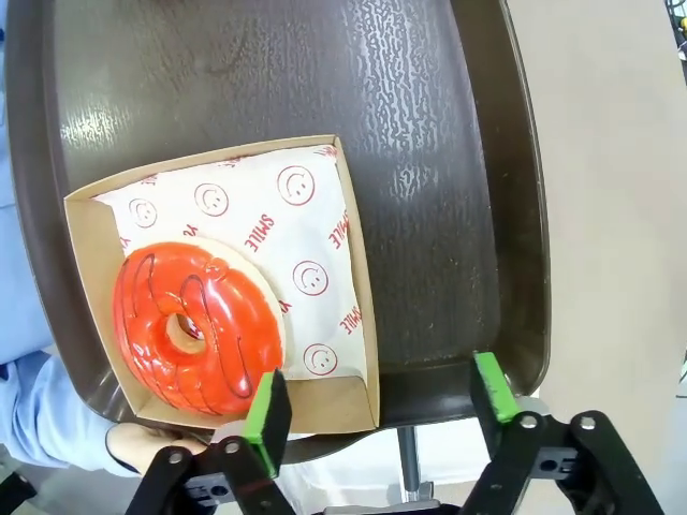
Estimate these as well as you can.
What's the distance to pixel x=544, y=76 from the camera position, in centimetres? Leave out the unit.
32.6
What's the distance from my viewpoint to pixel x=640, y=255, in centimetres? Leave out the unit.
35.2
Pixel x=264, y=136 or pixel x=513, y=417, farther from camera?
pixel x=264, y=136
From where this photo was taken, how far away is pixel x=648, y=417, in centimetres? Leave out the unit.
39.5
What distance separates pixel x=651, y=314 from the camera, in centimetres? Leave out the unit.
36.4
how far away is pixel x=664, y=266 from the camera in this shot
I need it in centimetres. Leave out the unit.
34.8
